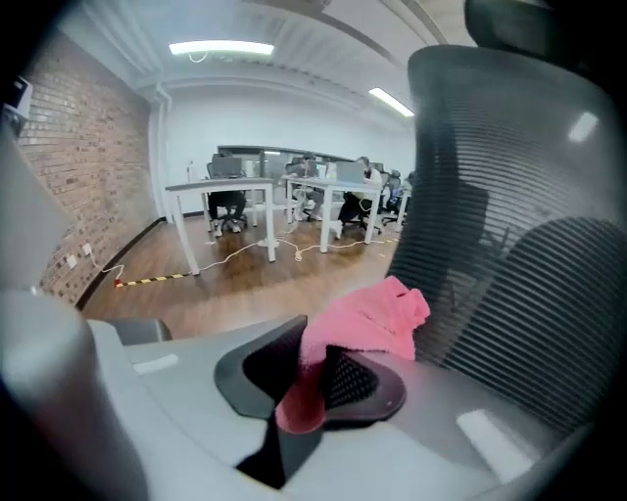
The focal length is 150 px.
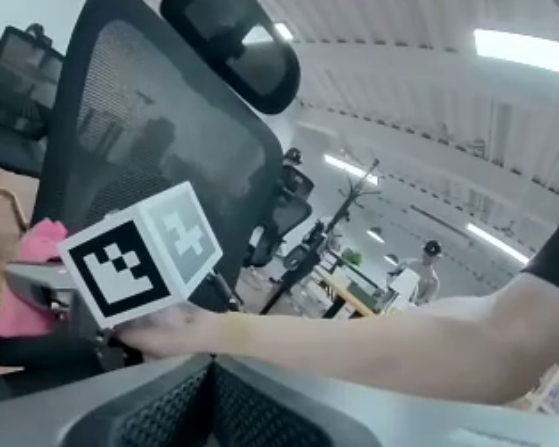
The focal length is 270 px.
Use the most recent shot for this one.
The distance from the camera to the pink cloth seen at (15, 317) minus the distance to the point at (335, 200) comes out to -17.0 feet.
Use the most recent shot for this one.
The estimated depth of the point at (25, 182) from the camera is 4.4 feet.
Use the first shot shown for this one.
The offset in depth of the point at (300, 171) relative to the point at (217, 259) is 3.0 feet.
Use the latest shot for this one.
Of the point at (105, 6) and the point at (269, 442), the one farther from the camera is the point at (105, 6).
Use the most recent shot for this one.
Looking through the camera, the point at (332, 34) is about 9.2 feet away.
